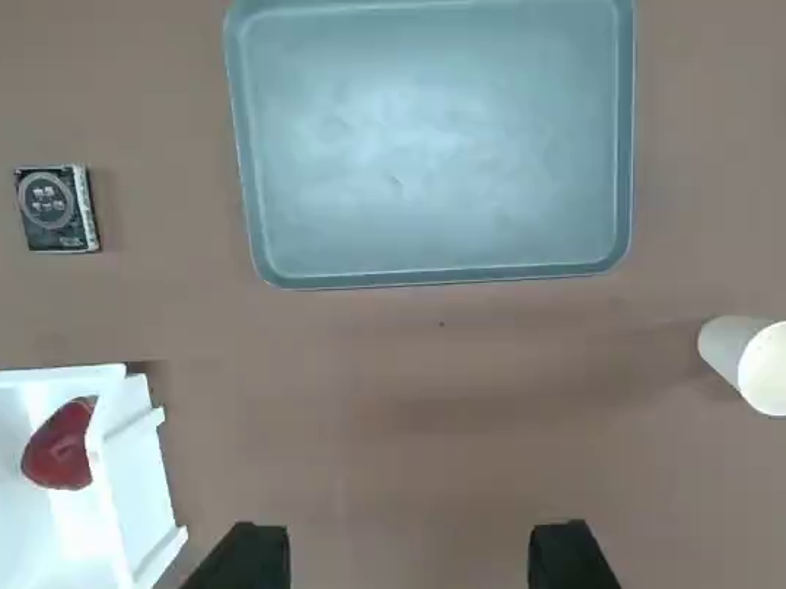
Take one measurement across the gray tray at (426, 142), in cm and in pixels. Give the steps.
Physical size: about 35.4 cm
Edges: (238, 144), (632, 144)
Size in pixels = 632 - 238 = 394 px
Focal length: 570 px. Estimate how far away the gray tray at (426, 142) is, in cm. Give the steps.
Distance = focal length * physical size / size in pixels = 570 * 35.4 / 394 = 51.2 cm
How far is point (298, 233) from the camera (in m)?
0.524
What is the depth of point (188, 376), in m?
0.560
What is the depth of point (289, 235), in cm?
52.4
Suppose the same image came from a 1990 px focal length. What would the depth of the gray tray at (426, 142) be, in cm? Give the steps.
Distance = focal length * physical size / size in pixels = 1990 * 35.4 / 394 = 178.8 cm
